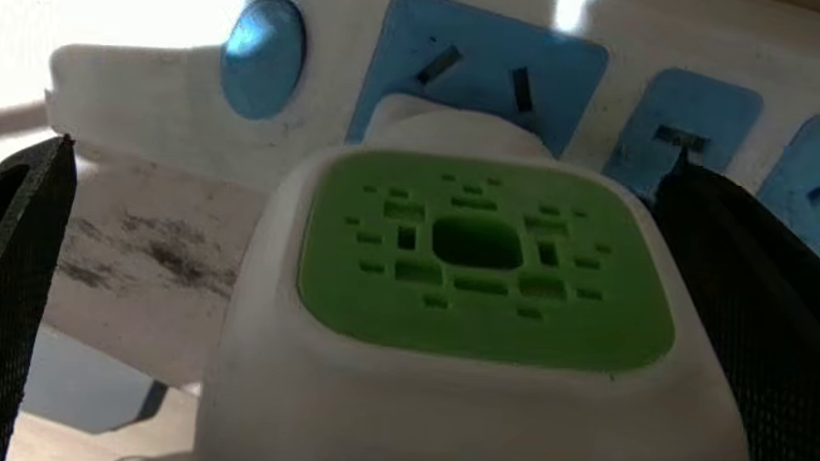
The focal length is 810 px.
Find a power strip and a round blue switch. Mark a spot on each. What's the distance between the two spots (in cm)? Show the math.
Power strip: at (629, 59), depth ≈ 12.6 cm
Round blue switch: at (262, 57), depth ≈ 13.1 cm
Gap across the image ≈ 5.7 cm
Depth gap = 13.1 - 12.6 = 0.5 cm
Total distance = √(gap across the image² + depth gap²) = √(5.7² + 0.5²) = 5.7 cm
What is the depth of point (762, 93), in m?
0.126
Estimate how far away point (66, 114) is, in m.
0.144
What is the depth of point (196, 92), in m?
0.138
